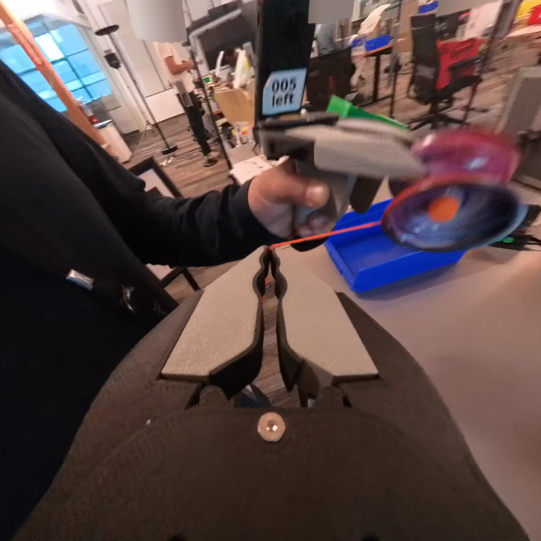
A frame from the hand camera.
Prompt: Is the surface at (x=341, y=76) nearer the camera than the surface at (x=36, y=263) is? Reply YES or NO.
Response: NO.

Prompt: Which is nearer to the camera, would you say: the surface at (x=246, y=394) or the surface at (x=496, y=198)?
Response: The surface at (x=496, y=198).

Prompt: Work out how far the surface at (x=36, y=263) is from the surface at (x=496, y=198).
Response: 25.4 centimeters.

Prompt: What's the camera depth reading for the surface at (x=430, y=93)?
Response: 221.9 centimeters.

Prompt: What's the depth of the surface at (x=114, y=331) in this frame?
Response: 17.5 centimeters.

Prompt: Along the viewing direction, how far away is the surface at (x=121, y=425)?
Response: 5.3 centimeters.

